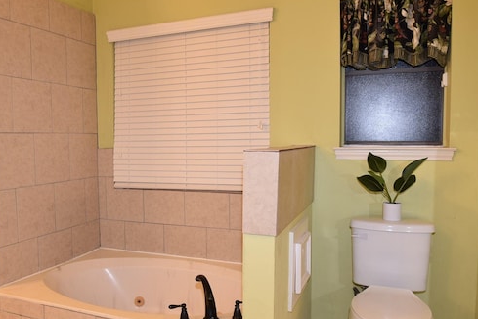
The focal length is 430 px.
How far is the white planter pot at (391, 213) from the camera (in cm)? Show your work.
Opposite edges: (391, 202), (391, 221)
Physical size ≈ 10.9 cm
Apparent size = 221 − 202 = 19 px
Depth = focal length × physical size ÷ apparent size = 430 × 10.9 ÷ 19 = 246.7 cm
